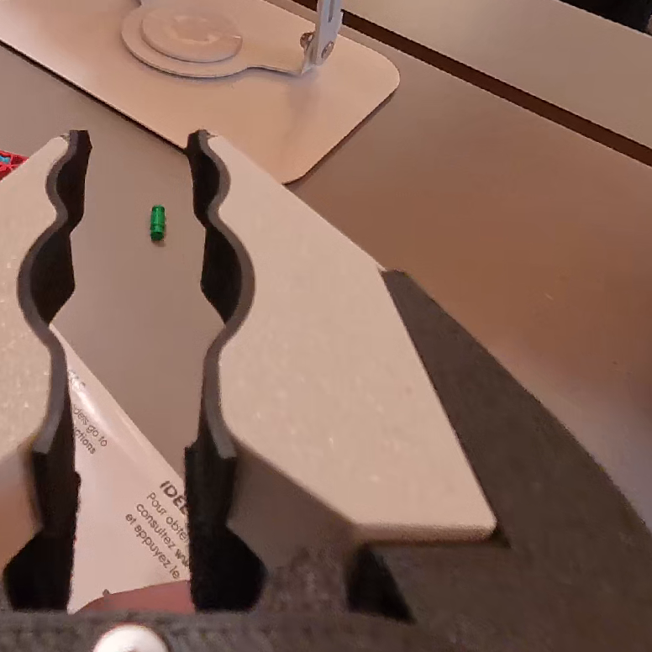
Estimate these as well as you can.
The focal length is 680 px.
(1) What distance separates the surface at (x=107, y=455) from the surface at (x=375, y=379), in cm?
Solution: About 13.9 cm
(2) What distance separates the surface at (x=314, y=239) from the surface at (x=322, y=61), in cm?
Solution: About 31.5 cm
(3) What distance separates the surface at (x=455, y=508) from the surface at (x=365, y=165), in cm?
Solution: About 30.3 cm
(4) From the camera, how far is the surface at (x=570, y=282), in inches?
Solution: About 13.7 in
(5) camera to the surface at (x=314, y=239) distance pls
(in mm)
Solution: About 103 mm
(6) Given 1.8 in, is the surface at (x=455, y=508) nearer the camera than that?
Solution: No
